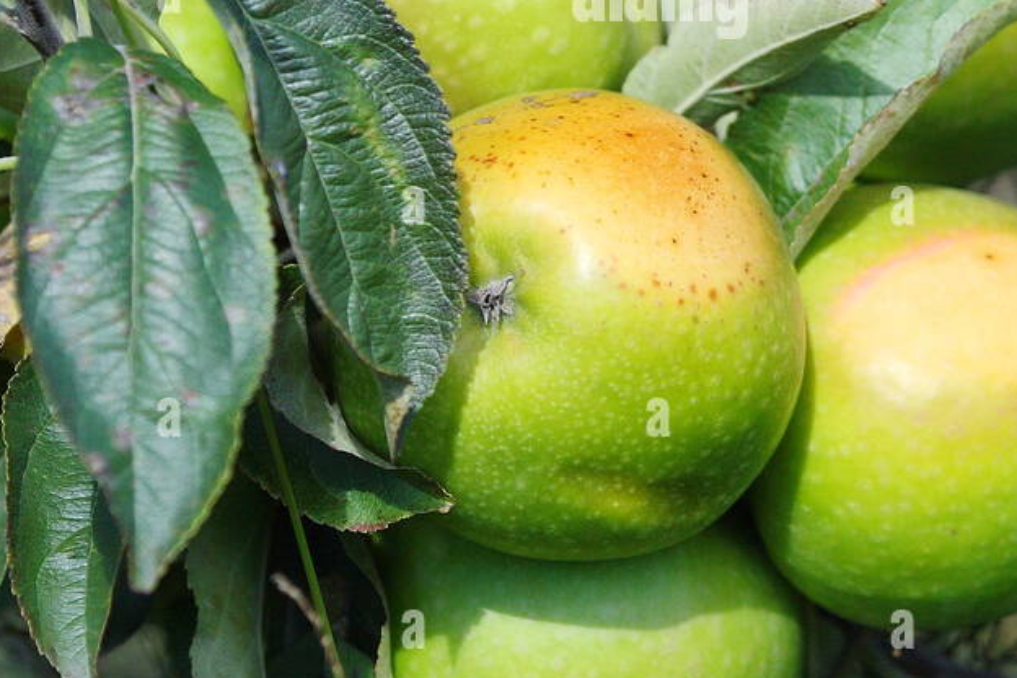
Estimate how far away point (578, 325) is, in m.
0.833
